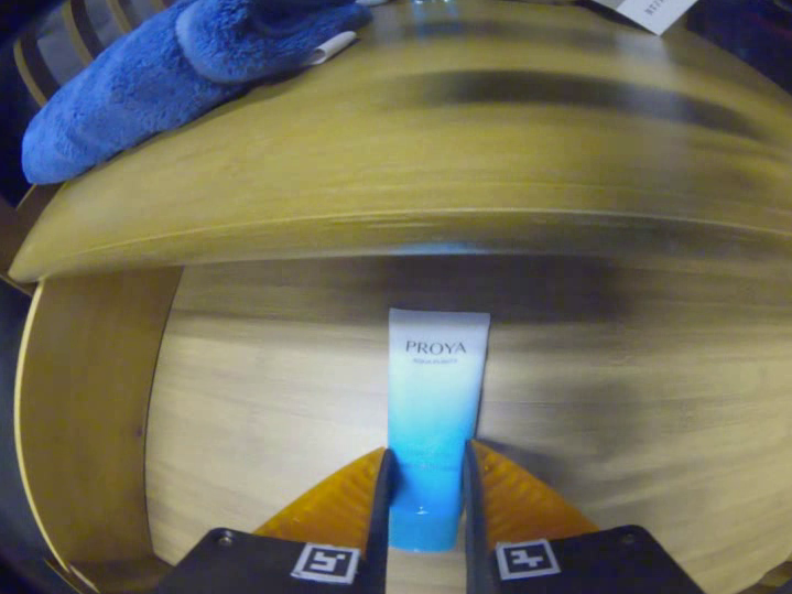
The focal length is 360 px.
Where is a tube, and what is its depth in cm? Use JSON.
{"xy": [440, 418], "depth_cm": 15.5}
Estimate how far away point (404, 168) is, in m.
0.065
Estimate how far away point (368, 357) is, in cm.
18.5
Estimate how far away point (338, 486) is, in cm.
10.5
